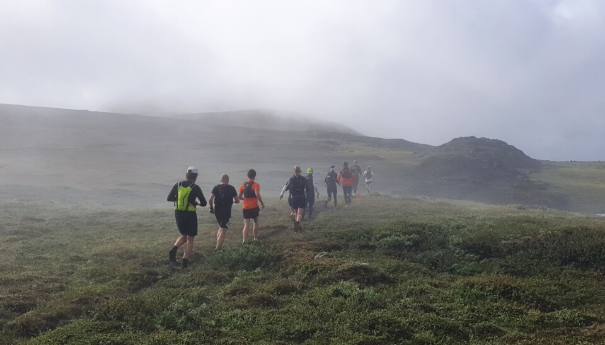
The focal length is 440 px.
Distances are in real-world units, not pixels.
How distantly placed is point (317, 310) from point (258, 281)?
2407 mm

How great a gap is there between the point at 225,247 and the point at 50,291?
493 cm

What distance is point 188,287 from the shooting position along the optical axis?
882cm

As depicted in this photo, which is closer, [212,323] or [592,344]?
[592,344]

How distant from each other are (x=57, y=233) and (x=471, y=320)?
52.6 ft

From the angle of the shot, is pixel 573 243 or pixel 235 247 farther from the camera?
pixel 235 247

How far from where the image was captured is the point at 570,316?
19.9ft

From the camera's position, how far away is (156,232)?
17250 millimetres

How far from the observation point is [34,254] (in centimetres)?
1272

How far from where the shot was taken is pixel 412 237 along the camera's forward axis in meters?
11.4

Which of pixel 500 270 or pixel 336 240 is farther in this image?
pixel 336 240

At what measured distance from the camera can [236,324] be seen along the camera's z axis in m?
6.39

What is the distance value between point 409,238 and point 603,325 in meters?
5.84

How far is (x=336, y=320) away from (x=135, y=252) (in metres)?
7.88

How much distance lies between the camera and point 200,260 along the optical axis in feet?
36.9

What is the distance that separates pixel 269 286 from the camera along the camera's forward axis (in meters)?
8.23

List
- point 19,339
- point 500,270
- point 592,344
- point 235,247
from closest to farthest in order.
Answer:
1. point 592,344
2. point 19,339
3. point 500,270
4. point 235,247

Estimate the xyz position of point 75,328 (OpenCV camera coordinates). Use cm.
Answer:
(-321, 220, 622)

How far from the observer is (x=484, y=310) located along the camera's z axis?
650cm

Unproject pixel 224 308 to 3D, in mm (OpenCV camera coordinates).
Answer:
(-1268, 2212, 7176)

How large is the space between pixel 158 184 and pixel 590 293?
41379 mm

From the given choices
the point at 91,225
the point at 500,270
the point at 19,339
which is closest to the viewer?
the point at 19,339

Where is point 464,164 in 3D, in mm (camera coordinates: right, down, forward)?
(22278, -1168, 60469)
